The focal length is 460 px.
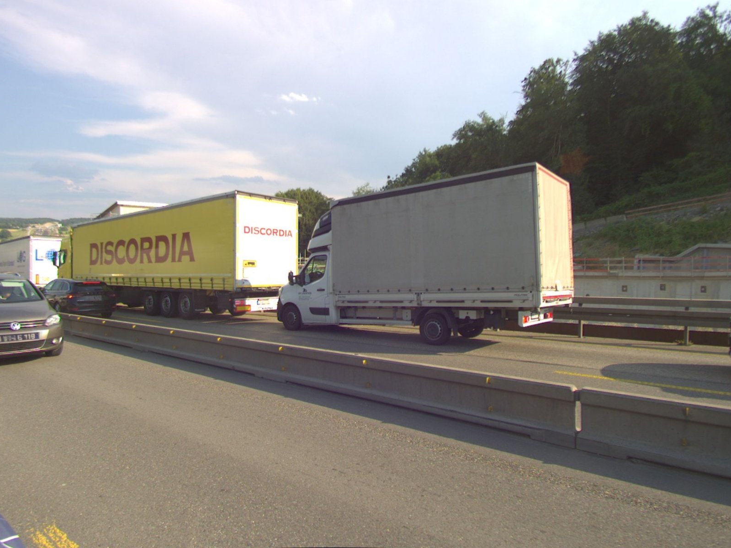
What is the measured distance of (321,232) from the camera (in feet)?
38.0

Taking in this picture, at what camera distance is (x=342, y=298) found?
11.0 meters

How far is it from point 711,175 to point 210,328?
66.6 metres

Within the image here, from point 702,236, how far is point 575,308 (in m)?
42.5

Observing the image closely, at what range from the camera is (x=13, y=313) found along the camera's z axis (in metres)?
7.88

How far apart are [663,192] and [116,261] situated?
214ft

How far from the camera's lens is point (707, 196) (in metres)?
57.4

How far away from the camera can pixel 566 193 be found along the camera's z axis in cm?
1009

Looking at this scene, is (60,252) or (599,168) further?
(599,168)

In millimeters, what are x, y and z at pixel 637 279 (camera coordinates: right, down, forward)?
(21780, 440, 38359)

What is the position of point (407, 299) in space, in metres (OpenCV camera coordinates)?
(0.88, 0.53, 9.91)

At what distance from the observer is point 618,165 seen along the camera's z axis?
71.2 metres

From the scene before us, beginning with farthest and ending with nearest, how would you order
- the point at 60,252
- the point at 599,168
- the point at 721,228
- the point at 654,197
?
1. the point at 599,168
2. the point at 654,197
3. the point at 721,228
4. the point at 60,252

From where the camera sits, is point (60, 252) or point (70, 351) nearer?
point (70, 351)

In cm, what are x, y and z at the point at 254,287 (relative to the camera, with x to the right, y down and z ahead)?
(-346, 43, 1396)

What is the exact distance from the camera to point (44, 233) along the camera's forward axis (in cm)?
2659

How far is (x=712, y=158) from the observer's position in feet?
199

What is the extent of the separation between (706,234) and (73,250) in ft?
165

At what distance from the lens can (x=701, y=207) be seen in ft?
183

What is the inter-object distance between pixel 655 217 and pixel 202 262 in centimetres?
5141

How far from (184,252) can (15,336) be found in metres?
7.54

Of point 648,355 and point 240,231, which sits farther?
point 240,231

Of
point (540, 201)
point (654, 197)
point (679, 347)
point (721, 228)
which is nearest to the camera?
point (540, 201)
